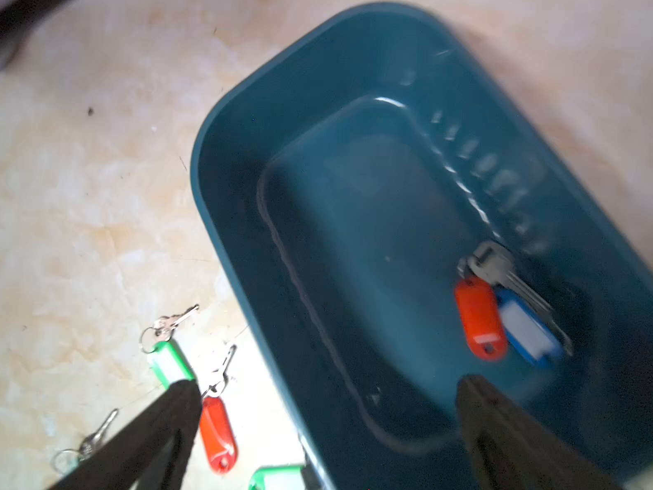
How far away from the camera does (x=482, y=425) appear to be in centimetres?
8.0

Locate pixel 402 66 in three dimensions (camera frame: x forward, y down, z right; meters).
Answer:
(0.198, -0.120, 0.054)

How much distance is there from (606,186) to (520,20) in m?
0.129

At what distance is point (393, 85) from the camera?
0.210m

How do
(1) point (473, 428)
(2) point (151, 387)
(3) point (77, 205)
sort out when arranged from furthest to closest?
(3) point (77, 205) → (2) point (151, 387) → (1) point (473, 428)

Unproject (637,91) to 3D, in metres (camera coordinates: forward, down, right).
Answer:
(0.185, -0.097, 0.209)

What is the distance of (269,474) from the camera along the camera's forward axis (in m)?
0.193

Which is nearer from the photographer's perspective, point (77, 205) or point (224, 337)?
point (224, 337)

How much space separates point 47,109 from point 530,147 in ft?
1.385

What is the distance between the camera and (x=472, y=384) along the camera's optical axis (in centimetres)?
8.8

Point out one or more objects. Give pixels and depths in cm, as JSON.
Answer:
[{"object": "red tag", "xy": [477, 316], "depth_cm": 17.4}, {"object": "blue tag", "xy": [528, 330], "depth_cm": 17.3}]

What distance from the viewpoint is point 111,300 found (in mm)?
236

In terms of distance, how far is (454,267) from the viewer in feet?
0.618

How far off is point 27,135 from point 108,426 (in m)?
0.278

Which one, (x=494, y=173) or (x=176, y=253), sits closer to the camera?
(x=494, y=173)

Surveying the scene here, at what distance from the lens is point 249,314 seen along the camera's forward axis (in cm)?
14.3

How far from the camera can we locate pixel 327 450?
141 mm

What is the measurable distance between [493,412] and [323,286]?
0.136m
